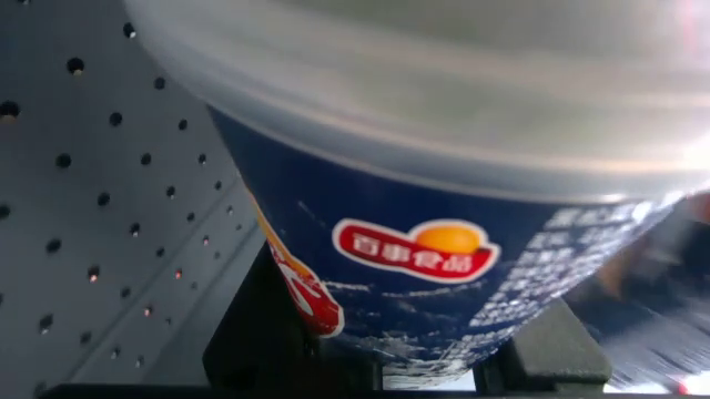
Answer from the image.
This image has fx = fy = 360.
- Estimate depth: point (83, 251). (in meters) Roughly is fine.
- That's 0.16 m.
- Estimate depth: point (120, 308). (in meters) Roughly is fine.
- That's 0.18 m.
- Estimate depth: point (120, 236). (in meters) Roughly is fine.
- That's 0.17 m.
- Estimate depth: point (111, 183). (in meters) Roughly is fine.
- That's 0.16 m.
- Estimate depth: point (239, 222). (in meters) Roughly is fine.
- That's 0.26 m.
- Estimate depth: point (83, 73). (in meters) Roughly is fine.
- That's 0.13 m.
